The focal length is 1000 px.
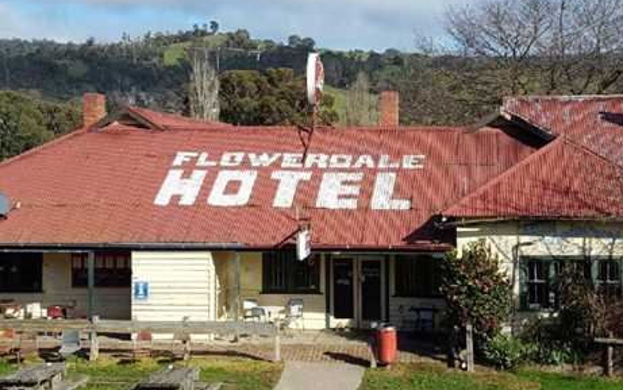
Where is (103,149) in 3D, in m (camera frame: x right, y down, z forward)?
(-5.84, -1.31, 28.79)

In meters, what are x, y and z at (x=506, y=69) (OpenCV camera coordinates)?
(9.23, -5.96, 46.88)

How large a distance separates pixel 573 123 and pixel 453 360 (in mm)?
8248

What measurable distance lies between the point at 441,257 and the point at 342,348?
3045 mm

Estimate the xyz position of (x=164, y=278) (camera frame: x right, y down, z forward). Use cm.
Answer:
(-346, 197, 2413)

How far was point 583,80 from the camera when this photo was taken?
45177 millimetres

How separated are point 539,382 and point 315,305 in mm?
6917

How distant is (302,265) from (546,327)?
21.5 feet

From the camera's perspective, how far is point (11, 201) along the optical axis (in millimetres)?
26373

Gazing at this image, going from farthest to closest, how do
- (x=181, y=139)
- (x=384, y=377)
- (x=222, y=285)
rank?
(x=181, y=139) → (x=222, y=285) → (x=384, y=377)

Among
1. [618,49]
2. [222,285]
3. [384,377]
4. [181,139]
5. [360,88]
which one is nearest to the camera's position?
[384,377]

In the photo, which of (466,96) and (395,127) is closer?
(395,127)

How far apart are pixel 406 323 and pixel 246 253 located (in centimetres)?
425

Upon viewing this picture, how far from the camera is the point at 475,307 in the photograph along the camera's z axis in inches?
815

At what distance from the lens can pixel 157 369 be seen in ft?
68.7

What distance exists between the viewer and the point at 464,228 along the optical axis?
2181cm

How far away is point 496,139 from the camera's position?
27504 mm

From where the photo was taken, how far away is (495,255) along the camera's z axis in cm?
2158

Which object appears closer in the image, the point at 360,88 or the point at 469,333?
the point at 469,333

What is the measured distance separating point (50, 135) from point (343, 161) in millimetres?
53079

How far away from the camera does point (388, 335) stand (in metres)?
20.6

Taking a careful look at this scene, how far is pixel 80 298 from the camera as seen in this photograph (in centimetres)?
2591

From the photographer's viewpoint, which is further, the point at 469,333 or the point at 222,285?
the point at 222,285
